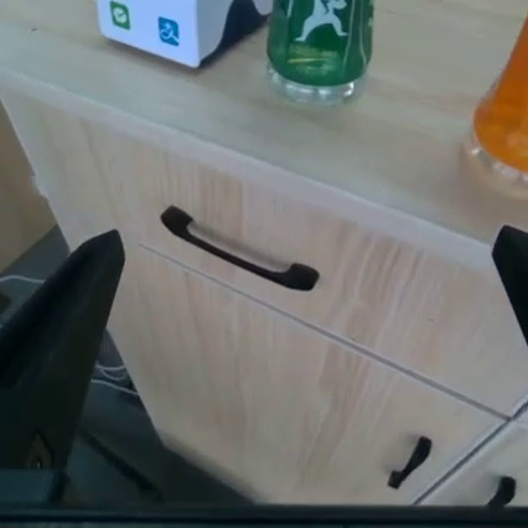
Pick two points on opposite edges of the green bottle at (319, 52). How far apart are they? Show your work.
Real size: about 6.8 cm
Endpoints: (269, 52), (371, 52)
Apparent size = 371 - 269 = 102 px
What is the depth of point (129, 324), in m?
0.664
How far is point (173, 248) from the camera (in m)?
0.408
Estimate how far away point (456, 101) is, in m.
0.333
